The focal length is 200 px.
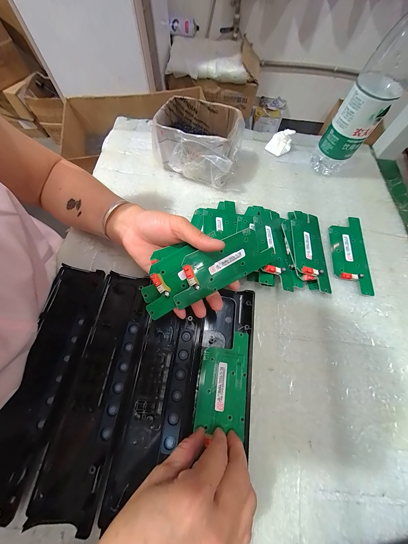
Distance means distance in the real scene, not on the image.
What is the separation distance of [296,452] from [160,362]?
0.589ft

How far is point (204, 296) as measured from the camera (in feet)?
0.754

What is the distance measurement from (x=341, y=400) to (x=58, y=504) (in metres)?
0.317

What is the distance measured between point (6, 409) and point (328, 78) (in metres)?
2.136

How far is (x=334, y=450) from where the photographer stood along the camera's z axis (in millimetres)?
217

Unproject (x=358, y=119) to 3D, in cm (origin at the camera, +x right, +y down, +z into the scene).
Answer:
(22.8, -22.5, 29.2)

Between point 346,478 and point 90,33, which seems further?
point 90,33

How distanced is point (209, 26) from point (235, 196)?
1388 mm

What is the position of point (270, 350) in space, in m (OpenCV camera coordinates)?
(0.087, 0.101, 0.256)

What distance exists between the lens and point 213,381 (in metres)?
0.231

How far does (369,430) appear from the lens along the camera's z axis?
22.6 cm

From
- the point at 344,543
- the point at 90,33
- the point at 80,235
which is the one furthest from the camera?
the point at 90,33

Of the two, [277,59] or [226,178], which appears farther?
[277,59]

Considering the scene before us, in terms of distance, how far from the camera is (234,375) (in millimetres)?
234

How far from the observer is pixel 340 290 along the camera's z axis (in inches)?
11.51

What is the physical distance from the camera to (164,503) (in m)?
0.130

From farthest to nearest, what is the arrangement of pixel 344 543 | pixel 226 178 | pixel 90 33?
pixel 90 33
pixel 226 178
pixel 344 543

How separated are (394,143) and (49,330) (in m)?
0.684

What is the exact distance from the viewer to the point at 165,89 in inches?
41.51

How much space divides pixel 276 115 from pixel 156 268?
1707mm

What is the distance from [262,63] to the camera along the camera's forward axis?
1.266m

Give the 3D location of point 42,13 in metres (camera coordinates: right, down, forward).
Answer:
(-0.668, -1.071, 0.817)

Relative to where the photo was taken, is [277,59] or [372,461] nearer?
[372,461]
